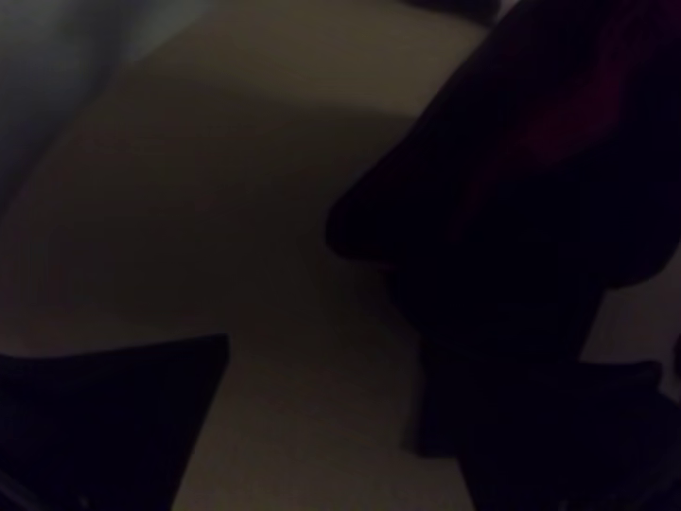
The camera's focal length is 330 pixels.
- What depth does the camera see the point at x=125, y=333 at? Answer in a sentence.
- It's about 18.7 centimetres away.
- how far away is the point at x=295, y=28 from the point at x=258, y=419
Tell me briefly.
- roughly 40.2 centimetres
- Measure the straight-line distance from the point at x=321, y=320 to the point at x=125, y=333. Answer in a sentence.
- It comes to 13.9 centimetres.
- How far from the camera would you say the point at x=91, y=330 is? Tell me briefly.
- Estimated at 18.5 centimetres.
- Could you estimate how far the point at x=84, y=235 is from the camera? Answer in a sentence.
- Its depth is about 21.2 centimetres.
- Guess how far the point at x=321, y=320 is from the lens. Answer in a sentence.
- It's about 20.0 centimetres away.
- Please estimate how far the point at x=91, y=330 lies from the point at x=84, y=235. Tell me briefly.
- About 8.4 centimetres.
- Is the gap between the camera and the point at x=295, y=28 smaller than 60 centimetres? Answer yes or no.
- Yes
